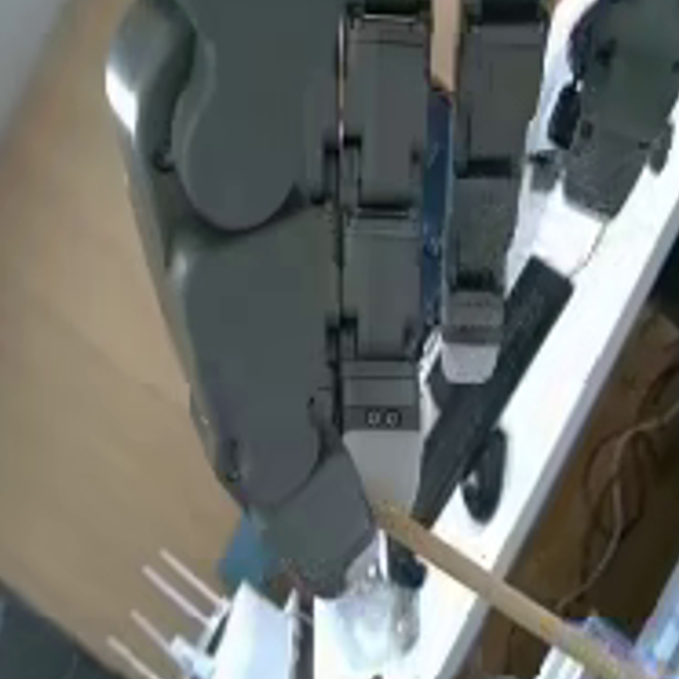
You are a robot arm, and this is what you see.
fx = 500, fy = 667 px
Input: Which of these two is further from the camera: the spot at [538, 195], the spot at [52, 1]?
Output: the spot at [52, 1]
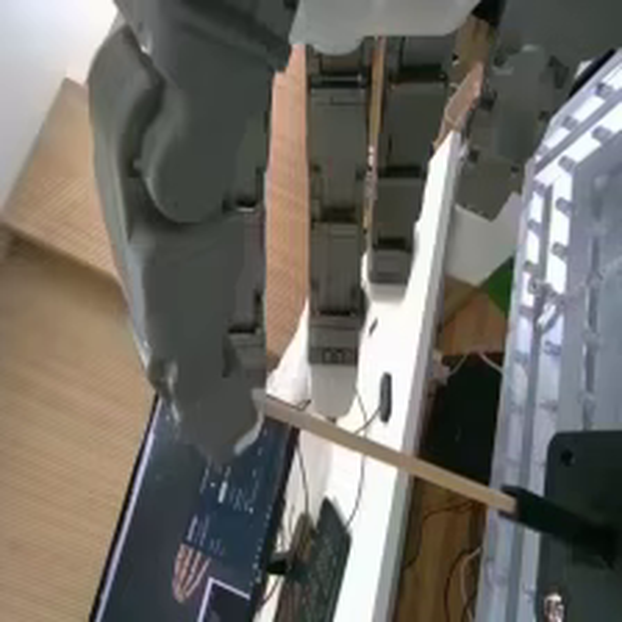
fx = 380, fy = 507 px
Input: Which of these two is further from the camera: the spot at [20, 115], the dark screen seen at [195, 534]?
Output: the spot at [20, 115]
